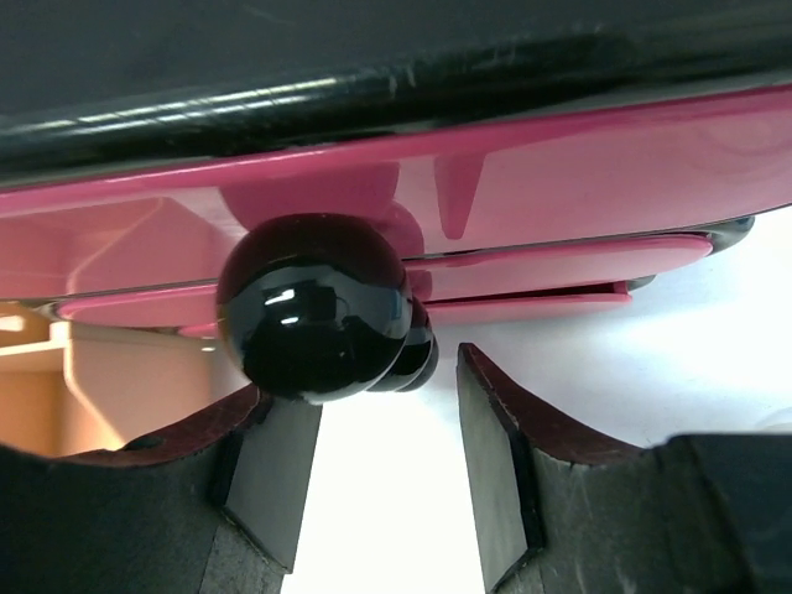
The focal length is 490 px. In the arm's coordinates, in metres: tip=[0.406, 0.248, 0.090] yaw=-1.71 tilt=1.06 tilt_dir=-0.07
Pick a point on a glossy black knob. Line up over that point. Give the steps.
Glossy black knob: at (313, 307)
Where the gripper would land: (388, 355)
Error right in the picture ≈ 0.003 m
Error up in the picture ≈ 0.001 m
Picture right, in the arm's axes = (cos(yaw), sin(yaw)) = (cos(-1.71), sin(-1.71)) = (-0.139, -0.990)
Picture up, in the arm's axes = (-sin(yaw), cos(yaw)) = (0.990, -0.139)
Move = error right × picture right + error up × picture up = 0.003 × (-0.139, -0.990) + 0.001 × (0.990, -0.139) = (0.001, -0.003) m
New position = tip + move = (0.406, 0.248) + (0.001, -0.003) = (0.407, 0.245) m
Distance to move = √(0.001² + (-0.003)²) = 0.003 m
Lined up to begin with (within 0.02 m)? 0.003 < 0.02, so yes
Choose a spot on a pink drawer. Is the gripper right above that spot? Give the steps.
Pink drawer: at (557, 161)
Where the gripper would land: (388, 355)
Error right in the picture ≈ 0.038 m
Error up in the picture ≈ 0.020 m
Picture right, in the arm's axes = (cos(yaw), sin(yaw)) = (cos(-1.71), sin(-1.71)) = (-0.139, -0.990)
Picture up, in the arm's axes = (-sin(yaw), cos(yaw)) = (0.990, -0.139)
Move = error right × picture right + error up × picture up = 0.038 × (-0.139, -0.990) + 0.020 × (0.990, -0.139) = (0.015, -0.040) m
New position = tip + move = (0.406, 0.248) + (0.015, -0.040) = (0.421, 0.208) m
Distance to move = √(0.015² + (-0.040)²) = 0.043 m
Lined up (within 0.02 m)? 0.043 ≥ 0.02, so no
